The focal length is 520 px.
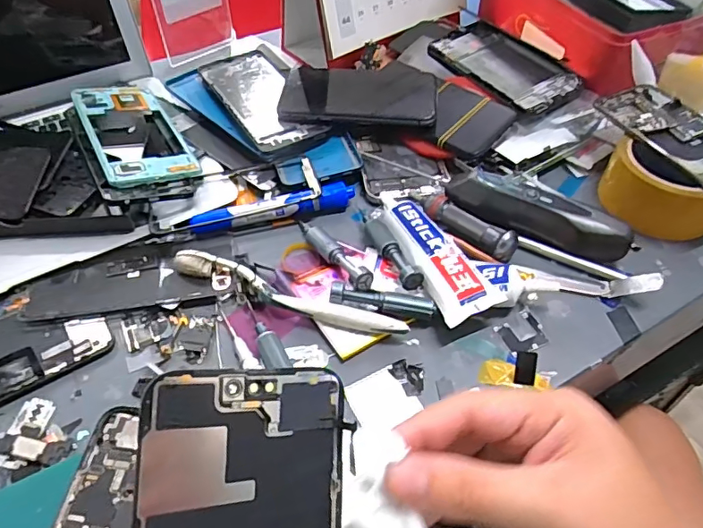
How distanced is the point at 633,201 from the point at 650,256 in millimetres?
50

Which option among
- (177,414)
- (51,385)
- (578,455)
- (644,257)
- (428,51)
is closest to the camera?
(177,414)

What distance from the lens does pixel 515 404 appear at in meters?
0.226

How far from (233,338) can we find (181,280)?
0.219 feet

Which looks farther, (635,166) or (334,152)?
(334,152)

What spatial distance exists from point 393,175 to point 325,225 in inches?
3.16

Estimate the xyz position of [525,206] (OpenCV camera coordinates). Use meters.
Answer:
(0.136, -0.045, 0.404)

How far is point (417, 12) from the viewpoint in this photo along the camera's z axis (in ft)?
1.930

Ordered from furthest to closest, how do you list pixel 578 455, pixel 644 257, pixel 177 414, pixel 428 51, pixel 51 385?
pixel 428 51, pixel 644 257, pixel 51 385, pixel 578 455, pixel 177 414

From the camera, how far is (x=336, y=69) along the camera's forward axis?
0.569m

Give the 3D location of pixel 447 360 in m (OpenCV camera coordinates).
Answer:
(0.065, 0.065, 0.351)

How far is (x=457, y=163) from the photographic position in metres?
0.468

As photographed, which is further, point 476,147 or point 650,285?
point 476,147

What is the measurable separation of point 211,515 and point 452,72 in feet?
1.559

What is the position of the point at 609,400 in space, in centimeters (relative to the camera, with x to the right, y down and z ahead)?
(38.4, 20.3, 76.8)

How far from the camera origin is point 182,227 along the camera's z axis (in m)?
0.408

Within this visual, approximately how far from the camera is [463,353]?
353mm

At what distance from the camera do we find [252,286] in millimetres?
375

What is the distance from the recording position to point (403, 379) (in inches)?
13.40

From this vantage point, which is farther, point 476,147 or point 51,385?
point 476,147

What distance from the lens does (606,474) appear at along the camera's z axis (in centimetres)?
21.0

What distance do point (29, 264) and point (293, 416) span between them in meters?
0.305
